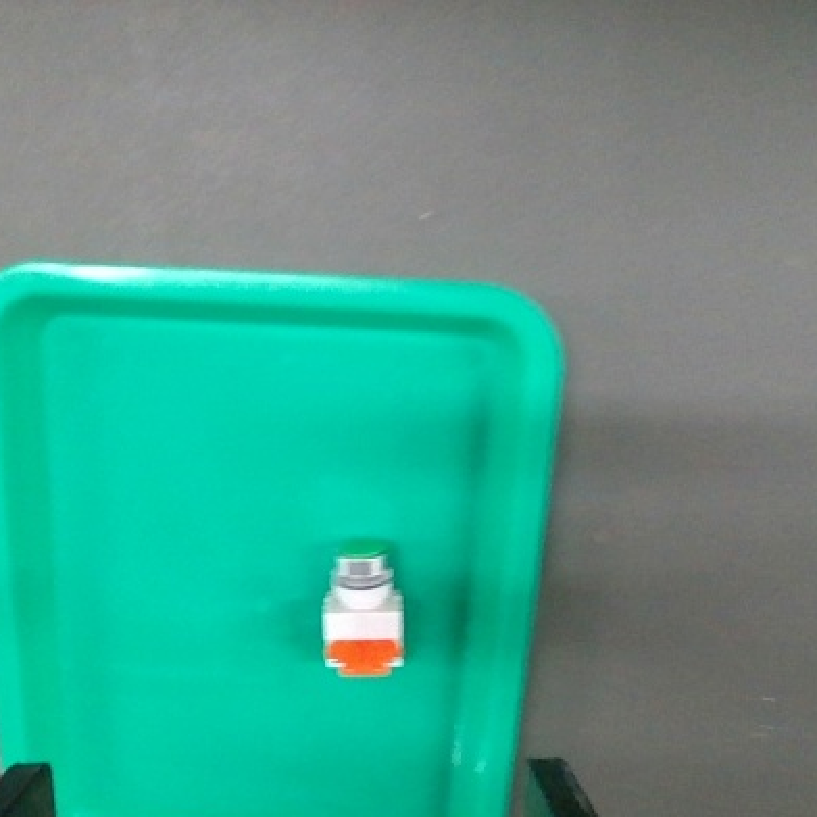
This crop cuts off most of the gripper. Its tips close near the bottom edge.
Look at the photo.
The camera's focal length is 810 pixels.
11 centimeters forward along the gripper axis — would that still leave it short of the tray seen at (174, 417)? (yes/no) yes
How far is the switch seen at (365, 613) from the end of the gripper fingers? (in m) 0.219 meters
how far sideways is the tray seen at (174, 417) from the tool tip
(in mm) 72 millimeters to the left
